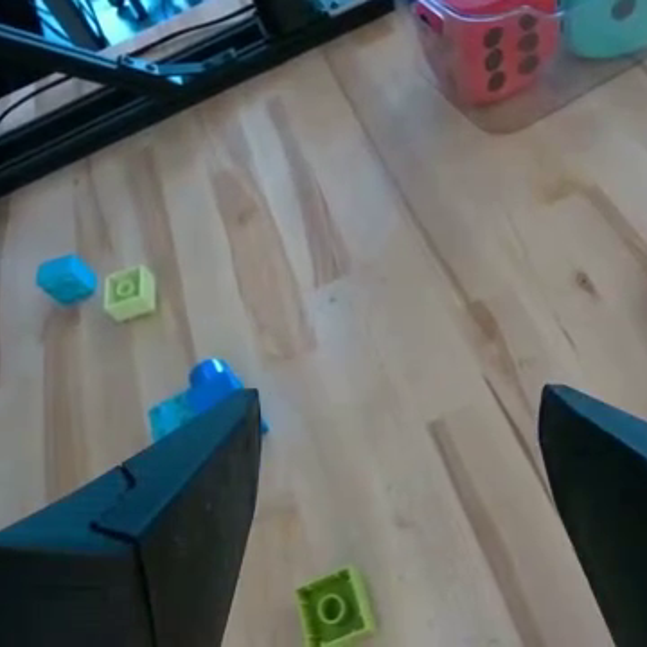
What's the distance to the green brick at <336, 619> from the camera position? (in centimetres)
Looks like 28.9 centimetres.
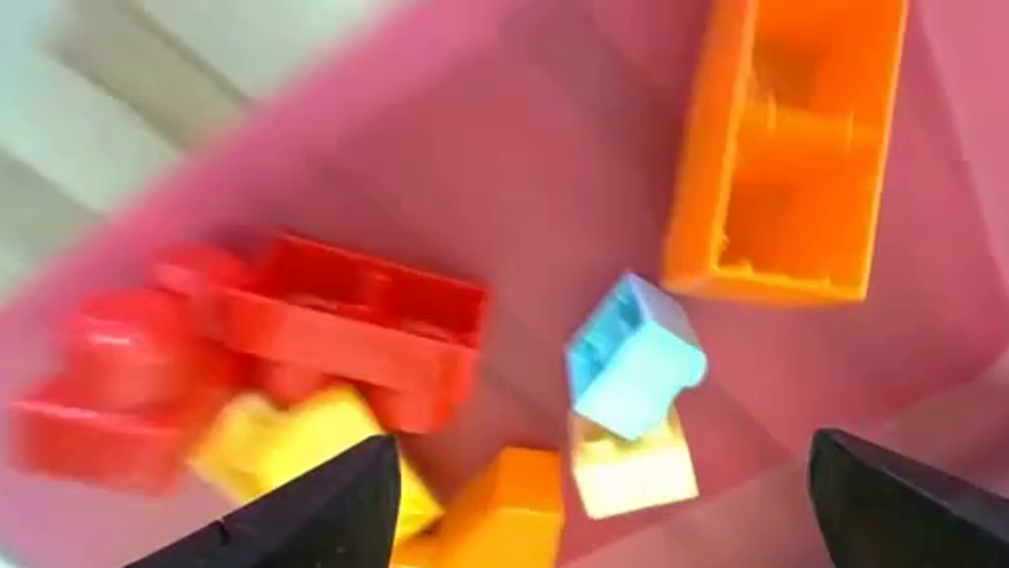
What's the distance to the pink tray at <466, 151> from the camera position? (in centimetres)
Looks like 17.3 centimetres.
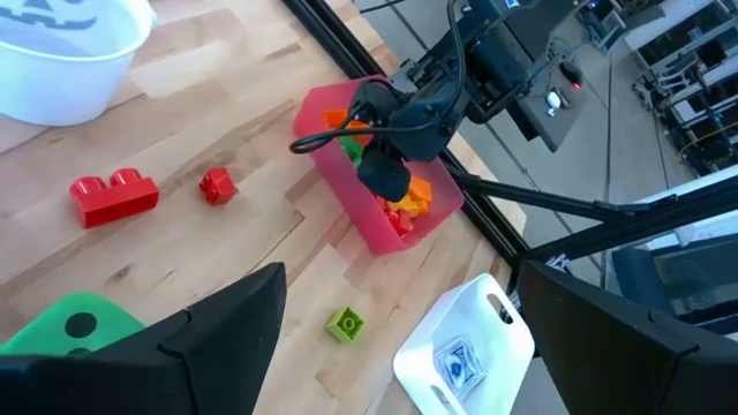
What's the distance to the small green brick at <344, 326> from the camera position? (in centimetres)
Looks like 43.7 centimetres.
